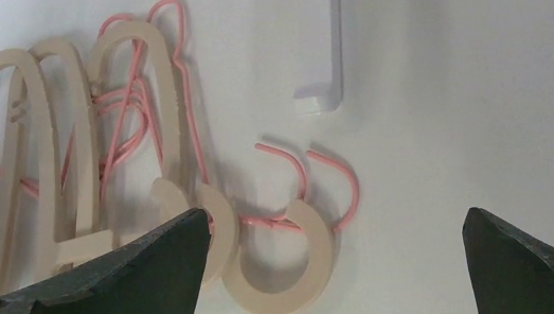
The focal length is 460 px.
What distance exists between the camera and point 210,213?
327 mm

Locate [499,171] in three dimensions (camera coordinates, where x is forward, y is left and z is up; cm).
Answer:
(27.0, -13.9, -0.9)

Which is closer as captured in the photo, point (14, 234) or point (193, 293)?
point (193, 293)

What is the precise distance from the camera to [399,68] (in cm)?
32.2

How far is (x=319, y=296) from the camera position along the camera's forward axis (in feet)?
0.952

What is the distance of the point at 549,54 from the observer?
281 millimetres

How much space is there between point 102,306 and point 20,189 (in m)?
0.396

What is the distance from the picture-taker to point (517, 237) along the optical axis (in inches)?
4.19

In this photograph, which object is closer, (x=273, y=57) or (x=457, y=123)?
(x=457, y=123)

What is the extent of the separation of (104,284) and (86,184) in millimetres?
304

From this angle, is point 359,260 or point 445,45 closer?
point 359,260

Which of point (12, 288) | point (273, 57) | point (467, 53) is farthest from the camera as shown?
point (12, 288)

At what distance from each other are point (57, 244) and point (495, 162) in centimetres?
31.2

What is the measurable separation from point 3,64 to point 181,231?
16.31 inches

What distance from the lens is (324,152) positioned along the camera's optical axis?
0.324 meters

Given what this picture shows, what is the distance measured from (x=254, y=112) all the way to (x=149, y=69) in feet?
0.395

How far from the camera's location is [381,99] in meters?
0.320

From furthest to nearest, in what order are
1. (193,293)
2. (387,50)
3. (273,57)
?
1. (273,57)
2. (387,50)
3. (193,293)

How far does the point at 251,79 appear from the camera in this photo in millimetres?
373

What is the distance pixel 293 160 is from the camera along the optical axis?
324 millimetres

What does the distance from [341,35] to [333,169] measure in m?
0.109

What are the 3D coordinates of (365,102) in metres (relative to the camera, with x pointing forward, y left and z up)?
(0.324, -0.064, 0.039)

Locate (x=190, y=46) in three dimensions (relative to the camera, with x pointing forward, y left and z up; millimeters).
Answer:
(412, 74, 96)
